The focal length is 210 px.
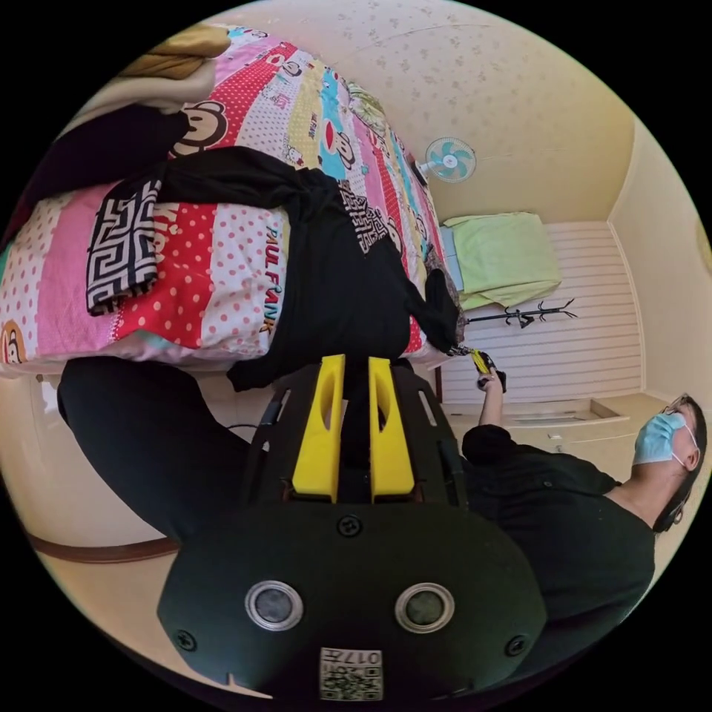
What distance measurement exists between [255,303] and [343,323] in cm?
16.8

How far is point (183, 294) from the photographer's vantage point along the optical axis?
15.6cm

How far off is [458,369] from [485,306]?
877 mm

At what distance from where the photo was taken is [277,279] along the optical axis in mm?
255

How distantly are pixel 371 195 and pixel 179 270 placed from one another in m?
0.625

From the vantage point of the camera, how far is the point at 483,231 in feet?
5.770

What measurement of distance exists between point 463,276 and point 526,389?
153.3cm

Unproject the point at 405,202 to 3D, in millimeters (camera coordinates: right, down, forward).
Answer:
(212, -743, 789)

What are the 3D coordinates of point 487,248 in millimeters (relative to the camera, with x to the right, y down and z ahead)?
(1355, -1221, 1776)

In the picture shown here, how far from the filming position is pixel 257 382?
0.331 meters

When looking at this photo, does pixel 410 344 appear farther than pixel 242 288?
Yes

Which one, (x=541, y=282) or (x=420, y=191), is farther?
(x=541, y=282)

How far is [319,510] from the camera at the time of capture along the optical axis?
49 mm

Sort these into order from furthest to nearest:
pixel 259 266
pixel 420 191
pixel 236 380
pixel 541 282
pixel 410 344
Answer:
pixel 541 282
pixel 420 191
pixel 410 344
pixel 236 380
pixel 259 266

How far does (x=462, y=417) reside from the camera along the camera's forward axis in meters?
2.339

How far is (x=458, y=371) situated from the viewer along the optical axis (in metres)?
2.578

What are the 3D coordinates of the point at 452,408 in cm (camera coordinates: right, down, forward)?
(124.4, 59.8, 262.9)

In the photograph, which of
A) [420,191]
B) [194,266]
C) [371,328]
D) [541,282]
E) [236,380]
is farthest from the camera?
[541,282]

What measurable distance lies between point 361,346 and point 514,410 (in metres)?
2.618

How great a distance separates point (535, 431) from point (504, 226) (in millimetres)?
2056

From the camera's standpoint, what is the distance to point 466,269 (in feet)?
6.310

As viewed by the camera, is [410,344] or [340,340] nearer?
[340,340]

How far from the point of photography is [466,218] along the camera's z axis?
1.821 metres
